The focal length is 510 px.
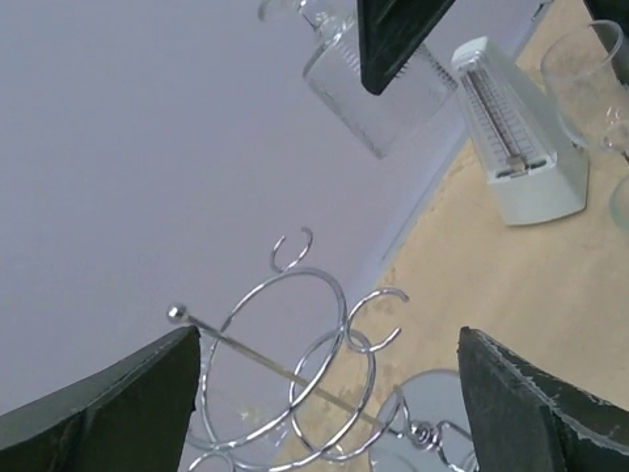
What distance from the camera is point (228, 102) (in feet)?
2.001

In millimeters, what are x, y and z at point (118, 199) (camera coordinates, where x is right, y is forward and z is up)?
(-208, 564, 38)

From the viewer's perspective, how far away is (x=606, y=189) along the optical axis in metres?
0.526

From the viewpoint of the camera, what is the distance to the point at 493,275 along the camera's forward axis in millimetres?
564

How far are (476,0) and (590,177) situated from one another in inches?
14.86

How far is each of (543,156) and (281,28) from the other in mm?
344

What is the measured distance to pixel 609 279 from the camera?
465 millimetres

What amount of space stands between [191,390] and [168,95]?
0.494m

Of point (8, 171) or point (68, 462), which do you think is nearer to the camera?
point (68, 462)

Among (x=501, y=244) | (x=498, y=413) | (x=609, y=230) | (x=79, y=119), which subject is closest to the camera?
(x=498, y=413)

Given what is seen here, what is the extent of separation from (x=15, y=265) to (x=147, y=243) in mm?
127

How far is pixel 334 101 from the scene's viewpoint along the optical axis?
0.306 m

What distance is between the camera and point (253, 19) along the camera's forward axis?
61.2 cm

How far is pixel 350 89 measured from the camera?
0.969 feet

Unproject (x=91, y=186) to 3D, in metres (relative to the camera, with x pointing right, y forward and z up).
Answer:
(-0.230, 0.549, 0.050)

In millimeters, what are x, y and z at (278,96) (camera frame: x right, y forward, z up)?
(-43, 639, 171)

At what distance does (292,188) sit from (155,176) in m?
0.171

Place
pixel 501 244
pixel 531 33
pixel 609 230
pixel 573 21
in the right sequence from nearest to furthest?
pixel 609 230 < pixel 501 244 < pixel 573 21 < pixel 531 33

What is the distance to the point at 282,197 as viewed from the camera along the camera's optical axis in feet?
2.165

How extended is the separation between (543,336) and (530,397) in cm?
43.8

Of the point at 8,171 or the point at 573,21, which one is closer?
the point at 8,171

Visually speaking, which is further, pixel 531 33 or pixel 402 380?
pixel 531 33

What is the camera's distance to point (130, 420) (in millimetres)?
101
